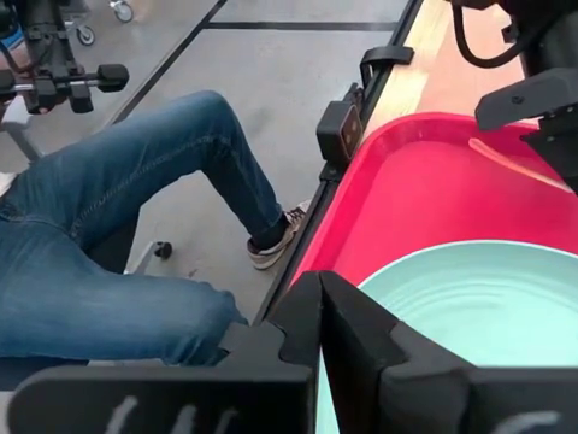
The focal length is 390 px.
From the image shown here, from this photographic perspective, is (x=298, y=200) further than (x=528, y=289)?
Yes

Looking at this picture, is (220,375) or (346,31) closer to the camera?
(220,375)

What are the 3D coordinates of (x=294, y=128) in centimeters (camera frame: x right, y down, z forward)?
(2.1, -36.5, 162.4)

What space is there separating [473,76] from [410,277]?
0.854 ft

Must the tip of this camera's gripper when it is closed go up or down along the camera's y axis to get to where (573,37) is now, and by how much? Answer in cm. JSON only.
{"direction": "up", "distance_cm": 12.7}

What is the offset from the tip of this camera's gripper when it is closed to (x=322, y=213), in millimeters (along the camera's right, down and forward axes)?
(24, -22, 270)

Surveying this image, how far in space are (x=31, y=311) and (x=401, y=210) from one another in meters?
0.45

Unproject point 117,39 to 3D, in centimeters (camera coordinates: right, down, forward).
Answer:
(-116.0, -120.0, 260.6)

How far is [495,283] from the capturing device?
0.940 feet

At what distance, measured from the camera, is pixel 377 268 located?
333 millimetres

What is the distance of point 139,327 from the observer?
477mm

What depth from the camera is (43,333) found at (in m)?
0.47

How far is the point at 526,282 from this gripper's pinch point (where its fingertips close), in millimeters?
235

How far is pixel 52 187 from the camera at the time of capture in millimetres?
538

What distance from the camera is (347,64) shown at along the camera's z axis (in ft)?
5.80

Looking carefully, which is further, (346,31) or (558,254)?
(346,31)

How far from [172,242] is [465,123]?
1215mm

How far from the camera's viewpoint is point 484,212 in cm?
33.6

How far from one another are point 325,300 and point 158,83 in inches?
90.36

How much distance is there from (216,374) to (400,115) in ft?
1.40

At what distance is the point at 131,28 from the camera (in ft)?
8.69

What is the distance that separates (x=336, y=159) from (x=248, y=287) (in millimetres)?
888

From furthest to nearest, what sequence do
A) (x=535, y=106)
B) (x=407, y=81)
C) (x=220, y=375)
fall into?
1. (x=407, y=81)
2. (x=535, y=106)
3. (x=220, y=375)

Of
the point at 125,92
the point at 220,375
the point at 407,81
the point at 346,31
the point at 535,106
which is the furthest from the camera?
the point at 125,92

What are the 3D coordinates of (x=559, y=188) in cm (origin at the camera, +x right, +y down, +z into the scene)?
(22.6, -2.4, 33.0)

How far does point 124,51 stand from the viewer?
2.48m

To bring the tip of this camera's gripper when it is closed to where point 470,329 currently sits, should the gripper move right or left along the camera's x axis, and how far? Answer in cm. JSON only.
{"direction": "right", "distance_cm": 12.3}
